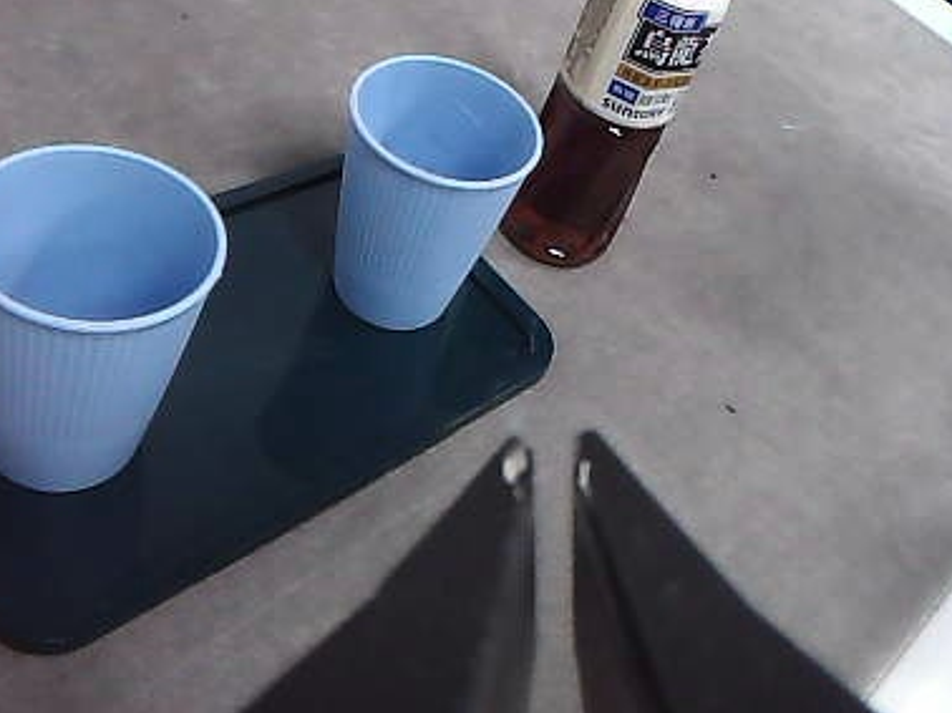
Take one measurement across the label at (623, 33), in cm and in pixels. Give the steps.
True size ~ 6.0 cm
Edge pixels: (582, 12), (697, 70)
Apparent size = sqrt((697 - 582)**2 + (70 - 12)**2) = 129 px
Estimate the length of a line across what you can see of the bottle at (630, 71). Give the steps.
True size ~ 5.8 cm
Edge pixels: (569, 41), (678, 95)
Apparent size = sqrt((678 - 569)**2 + (95 - 41)**2) = 122 px
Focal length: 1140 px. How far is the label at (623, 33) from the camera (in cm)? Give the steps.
Depth = focal length * true size / apparent size = 1140 * 6.0 / 129 = 53.0 cm
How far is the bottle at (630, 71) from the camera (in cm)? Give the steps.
Depth = focal length * true size / apparent size = 1140 * 5.8 / 122 = 54.2 cm
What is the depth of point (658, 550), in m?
0.10
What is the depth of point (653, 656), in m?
0.08
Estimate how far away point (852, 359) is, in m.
0.64
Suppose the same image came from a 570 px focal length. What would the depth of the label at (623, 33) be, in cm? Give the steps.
Depth = focal length * true size / apparent size = 570 * 6.0 / 129 = 26.5 cm
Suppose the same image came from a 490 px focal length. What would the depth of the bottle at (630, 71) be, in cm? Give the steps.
Depth = focal length * true size / apparent size = 490 * 5.8 / 122 = 23.3 cm
